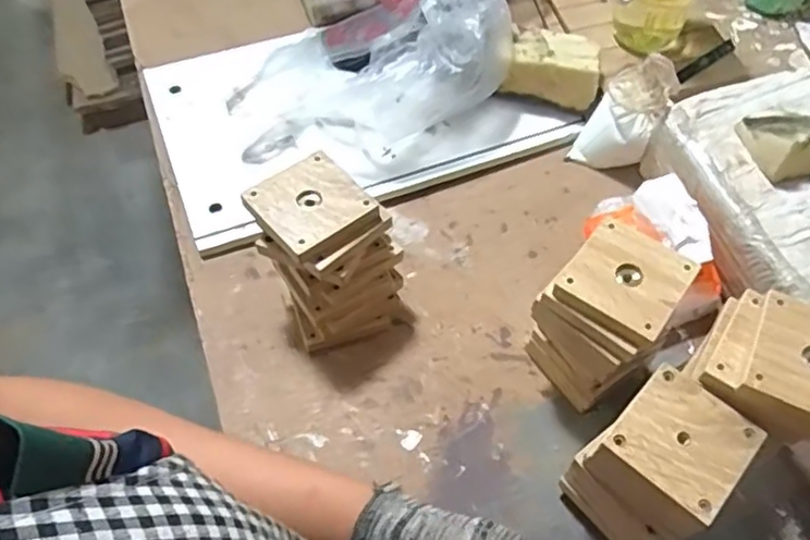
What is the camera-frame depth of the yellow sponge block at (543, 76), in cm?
74.2
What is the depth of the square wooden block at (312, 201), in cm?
53.5
